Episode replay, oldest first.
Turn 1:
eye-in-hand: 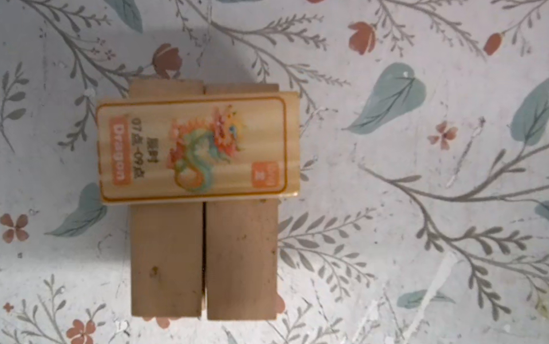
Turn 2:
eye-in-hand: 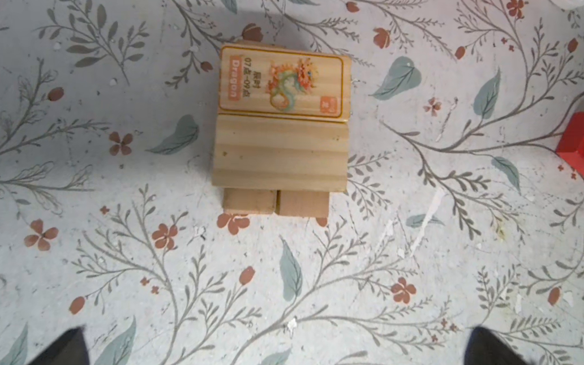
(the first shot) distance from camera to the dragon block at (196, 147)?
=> It's about 113 mm away.
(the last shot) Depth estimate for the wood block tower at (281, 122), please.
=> Depth: 166 mm.
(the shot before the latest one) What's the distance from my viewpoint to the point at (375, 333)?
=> Around 171 mm.
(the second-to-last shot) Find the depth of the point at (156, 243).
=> Close to 124 mm.
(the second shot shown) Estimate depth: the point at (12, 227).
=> I'd say 181 mm.
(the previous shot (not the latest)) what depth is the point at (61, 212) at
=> I'd say 145 mm.
